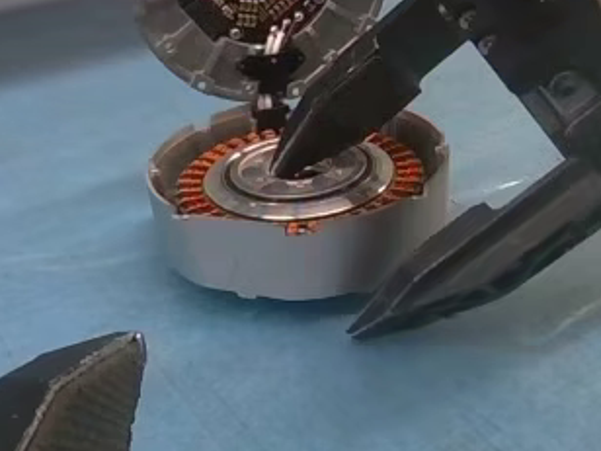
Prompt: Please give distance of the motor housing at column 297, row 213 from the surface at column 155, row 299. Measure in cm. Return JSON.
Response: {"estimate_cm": 5.3}

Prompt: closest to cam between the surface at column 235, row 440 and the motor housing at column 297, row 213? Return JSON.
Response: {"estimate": "surface at column 235, row 440"}

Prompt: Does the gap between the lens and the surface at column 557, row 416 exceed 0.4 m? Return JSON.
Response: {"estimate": false}

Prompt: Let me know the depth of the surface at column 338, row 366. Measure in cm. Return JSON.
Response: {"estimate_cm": 20.4}

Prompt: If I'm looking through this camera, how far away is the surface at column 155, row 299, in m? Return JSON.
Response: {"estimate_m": 0.239}

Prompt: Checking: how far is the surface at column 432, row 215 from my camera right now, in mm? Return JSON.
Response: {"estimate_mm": 225}

